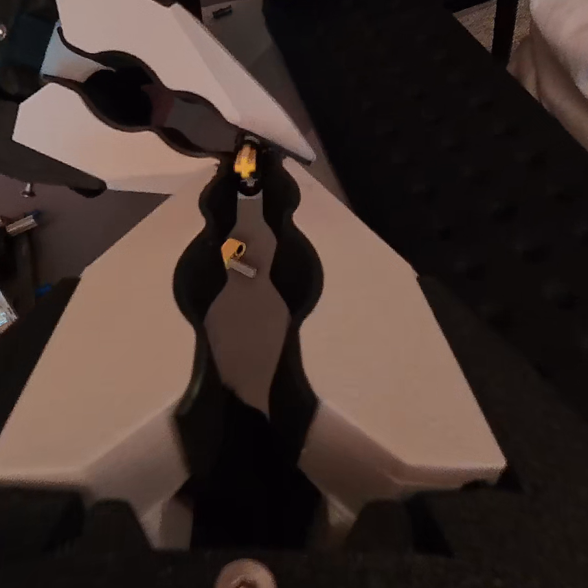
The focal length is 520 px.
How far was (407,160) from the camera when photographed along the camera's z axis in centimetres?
24.1

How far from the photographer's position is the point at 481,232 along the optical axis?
0.212m

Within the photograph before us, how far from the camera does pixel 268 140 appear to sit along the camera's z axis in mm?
154

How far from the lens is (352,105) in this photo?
269 mm

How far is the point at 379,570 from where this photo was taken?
56 millimetres

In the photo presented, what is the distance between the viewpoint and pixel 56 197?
0.310 m

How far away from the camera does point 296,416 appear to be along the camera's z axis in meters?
0.080

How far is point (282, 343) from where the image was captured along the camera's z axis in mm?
228
